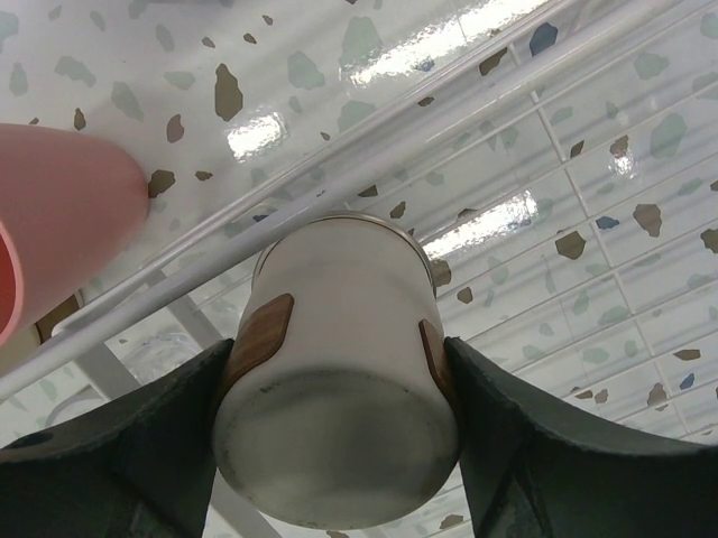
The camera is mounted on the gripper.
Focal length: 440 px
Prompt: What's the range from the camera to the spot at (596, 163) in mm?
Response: 214

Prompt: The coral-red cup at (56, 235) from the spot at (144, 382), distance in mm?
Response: 155

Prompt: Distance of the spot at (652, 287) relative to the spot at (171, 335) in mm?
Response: 276

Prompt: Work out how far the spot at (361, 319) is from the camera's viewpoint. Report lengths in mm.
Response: 112

